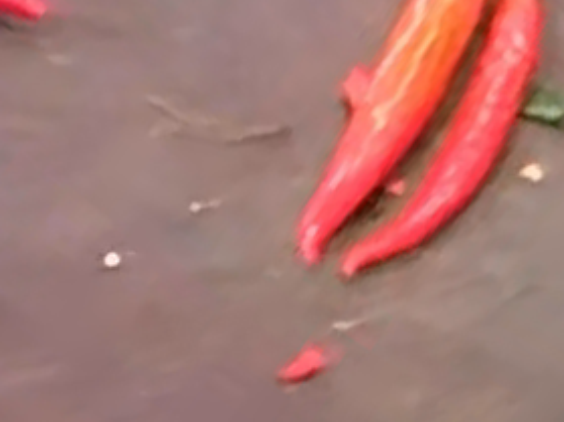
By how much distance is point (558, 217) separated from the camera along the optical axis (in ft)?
1.565

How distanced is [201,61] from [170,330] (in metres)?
0.103

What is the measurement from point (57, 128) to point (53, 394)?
0.090 m

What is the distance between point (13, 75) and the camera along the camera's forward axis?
511 millimetres

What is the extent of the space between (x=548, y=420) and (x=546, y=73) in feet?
0.409

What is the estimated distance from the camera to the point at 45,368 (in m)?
0.458

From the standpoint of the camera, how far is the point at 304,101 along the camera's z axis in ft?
1.654

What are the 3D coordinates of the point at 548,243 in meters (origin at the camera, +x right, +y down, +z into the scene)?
(0.082, 0.010, 0.472)

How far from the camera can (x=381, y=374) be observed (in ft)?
1.462

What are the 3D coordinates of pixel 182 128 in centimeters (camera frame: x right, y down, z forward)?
(-3.1, -2.6, 49.9)

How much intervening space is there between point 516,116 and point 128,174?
0.124 metres

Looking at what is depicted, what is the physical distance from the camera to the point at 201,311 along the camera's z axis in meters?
0.461

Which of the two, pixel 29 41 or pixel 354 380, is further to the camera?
pixel 29 41

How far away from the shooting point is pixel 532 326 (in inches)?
17.90

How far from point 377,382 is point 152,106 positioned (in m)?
0.123

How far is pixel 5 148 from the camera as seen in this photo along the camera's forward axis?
0.494 metres

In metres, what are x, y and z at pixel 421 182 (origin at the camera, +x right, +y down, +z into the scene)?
(0.043, -0.009, 0.481)

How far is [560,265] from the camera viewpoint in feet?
1.534

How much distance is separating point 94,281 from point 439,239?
0.105 m

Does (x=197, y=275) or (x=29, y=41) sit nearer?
(x=197, y=275)
